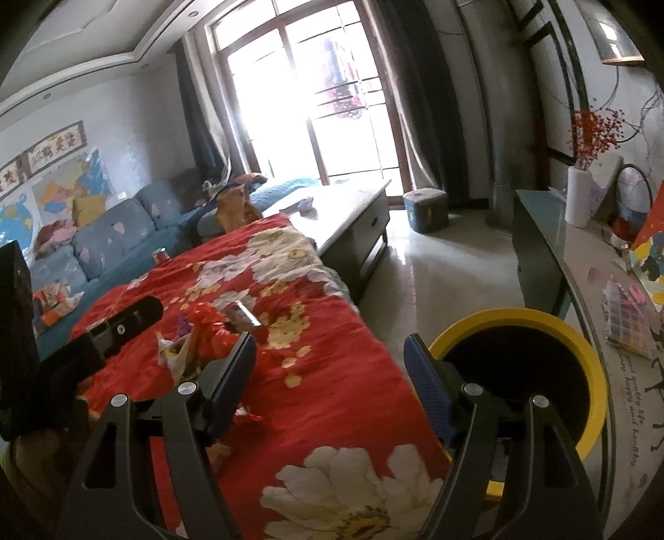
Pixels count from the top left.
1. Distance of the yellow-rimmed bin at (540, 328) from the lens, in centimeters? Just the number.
27.4
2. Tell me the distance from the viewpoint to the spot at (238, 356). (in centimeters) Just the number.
9.7
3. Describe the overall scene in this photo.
This is a bright living room with a blue sofa along the left, a tall window with dark curtains at the back, and a cabinet on the right with a white vase of red sprigs. A red cloth with large pale flowers covers a surface in front of the camera, with some crumpled items on it. Dark gripper parts reach in from the bottom and left edges.
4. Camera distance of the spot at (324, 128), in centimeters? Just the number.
219.1
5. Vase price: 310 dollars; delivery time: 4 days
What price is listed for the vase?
The listed price for the vase is 310 dollars.
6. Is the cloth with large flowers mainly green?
No, the cloth is mainly red.
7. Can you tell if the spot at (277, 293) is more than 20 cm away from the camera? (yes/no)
yes
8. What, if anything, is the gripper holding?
Nothing
